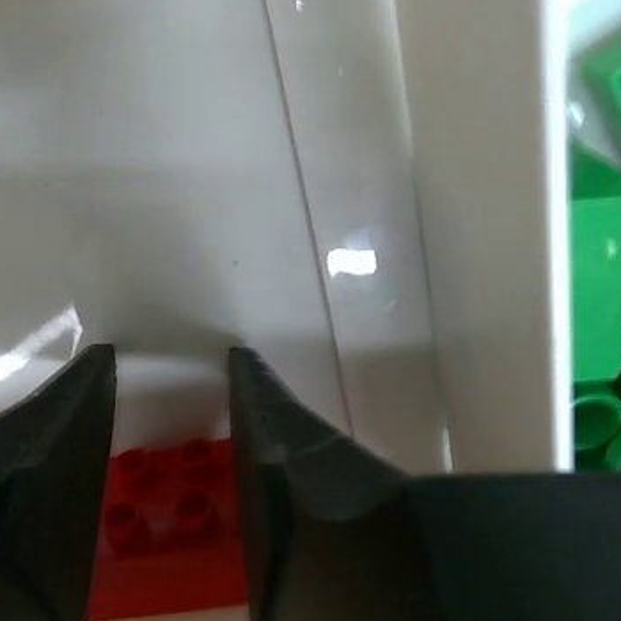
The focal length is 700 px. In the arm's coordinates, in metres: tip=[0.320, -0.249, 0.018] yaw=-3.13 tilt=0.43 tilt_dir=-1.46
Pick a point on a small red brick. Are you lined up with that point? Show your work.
Small red brick: at (164, 533)
Where the gripper would land: (182, 350)
Error right in the picture: about -0.002 m
Error up in the picture: about -0.029 m
Picture right, in the arm's axes = (cos(yaw), sin(yaw)) = (cos(-3.13), sin(-3.13)) = (-1.000, -0.012)
Picture up, in the arm's axes = (-sin(yaw), cos(yaw)) = (0.012, -1.000)
Move = error right * picture right + error up * picture up = -0.002 * (-1.000, -0.012) + (-0.029) * (0.012, -1.000) = (0.002, 0.029) m
New position = tip + move = (0.320, -0.249) + (0.002, 0.029) = (0.322, -0.220) m
Distance to move = sqrt(0.002^2 + 0.029^2) = 0.029 m
Lined up (within 0.02 m)? 0.029 >= 0.02, so no
